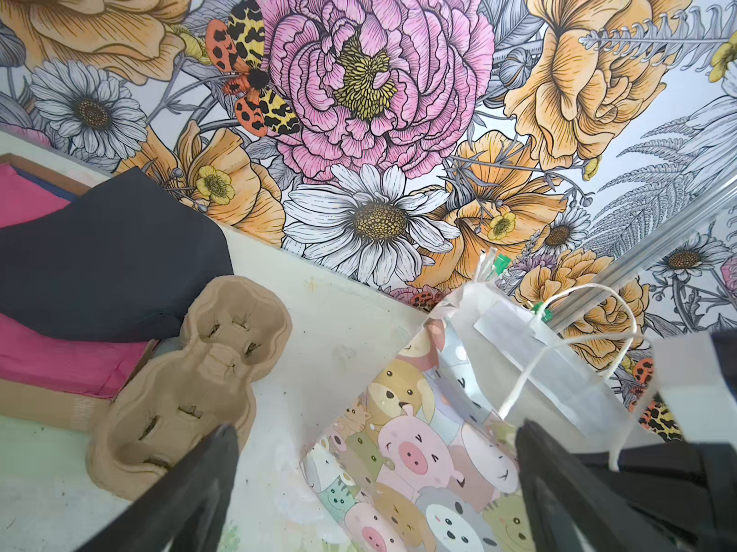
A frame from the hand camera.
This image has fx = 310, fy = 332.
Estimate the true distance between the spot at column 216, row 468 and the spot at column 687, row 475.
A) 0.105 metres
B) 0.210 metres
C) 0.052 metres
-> B) 0.210 metres
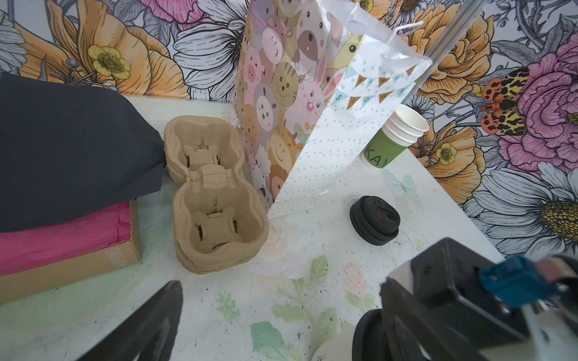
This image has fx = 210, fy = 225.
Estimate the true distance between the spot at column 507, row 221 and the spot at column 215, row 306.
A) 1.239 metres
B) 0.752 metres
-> B) 0.752 metres
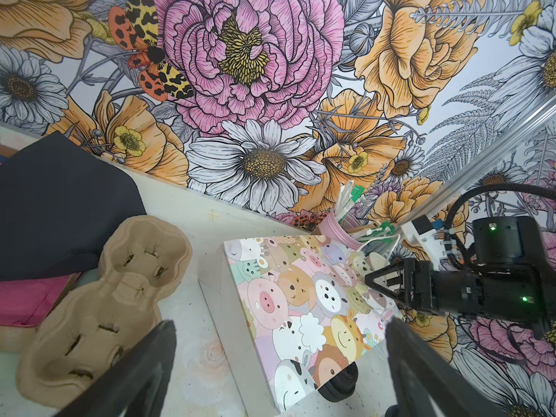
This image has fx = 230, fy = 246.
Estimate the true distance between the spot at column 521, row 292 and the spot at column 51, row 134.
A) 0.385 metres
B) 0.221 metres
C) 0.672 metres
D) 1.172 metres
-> C) 0.672 metres
